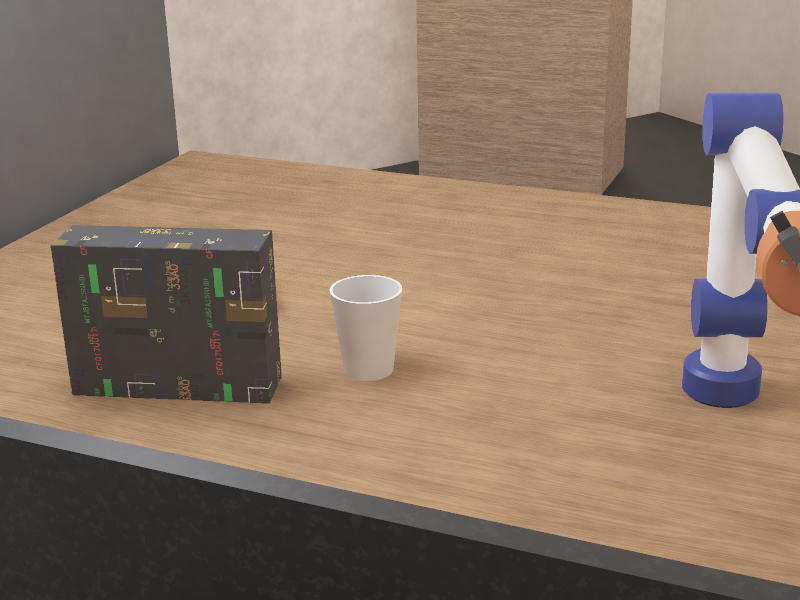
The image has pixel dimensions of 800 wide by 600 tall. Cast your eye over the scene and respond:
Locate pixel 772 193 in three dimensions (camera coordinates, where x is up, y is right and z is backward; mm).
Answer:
(97, 341, -1116)

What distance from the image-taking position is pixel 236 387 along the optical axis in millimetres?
1269

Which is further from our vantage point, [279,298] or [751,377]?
[279,298]

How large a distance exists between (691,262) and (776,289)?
65.9 centimetres

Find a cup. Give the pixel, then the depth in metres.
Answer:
(367, 324), 1.279 metres

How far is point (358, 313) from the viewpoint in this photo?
1.273 metres

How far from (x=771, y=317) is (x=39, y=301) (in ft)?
2.941

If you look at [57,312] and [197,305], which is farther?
[57,312]

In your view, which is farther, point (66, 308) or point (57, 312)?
point (57, 312)

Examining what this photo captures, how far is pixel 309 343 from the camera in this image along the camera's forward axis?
4.607ft

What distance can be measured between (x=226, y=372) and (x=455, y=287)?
38.8 cm

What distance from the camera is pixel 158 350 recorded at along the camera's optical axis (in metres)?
1.263

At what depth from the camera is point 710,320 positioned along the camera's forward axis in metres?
1.214

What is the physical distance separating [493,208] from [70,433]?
1.138 meters

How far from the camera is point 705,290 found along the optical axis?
121.7 centimetres

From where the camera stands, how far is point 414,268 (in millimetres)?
1607

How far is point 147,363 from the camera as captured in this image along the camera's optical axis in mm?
1271

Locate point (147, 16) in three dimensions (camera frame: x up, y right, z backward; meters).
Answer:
(0.466, -0.415, -2.006)
